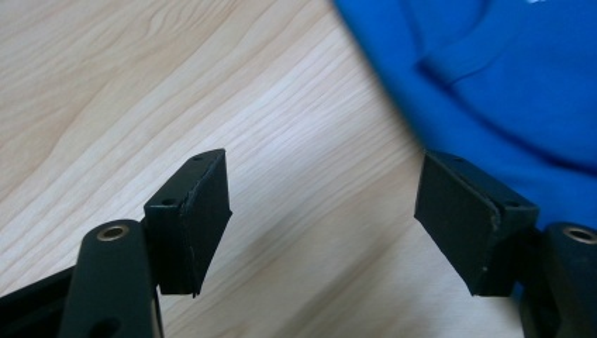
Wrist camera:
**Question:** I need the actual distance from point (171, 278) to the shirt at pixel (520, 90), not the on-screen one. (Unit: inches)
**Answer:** roughly 6.2 inches

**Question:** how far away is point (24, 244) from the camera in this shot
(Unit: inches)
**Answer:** About 4.9 inches.

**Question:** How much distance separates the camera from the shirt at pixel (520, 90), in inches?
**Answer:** It's 5.4 inches away.

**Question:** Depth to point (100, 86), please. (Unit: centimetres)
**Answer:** The depth is 15.3 centimetres.

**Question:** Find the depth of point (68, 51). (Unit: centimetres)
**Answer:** About 16.4 centimetres.

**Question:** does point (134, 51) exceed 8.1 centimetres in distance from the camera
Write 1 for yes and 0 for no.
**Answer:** 1

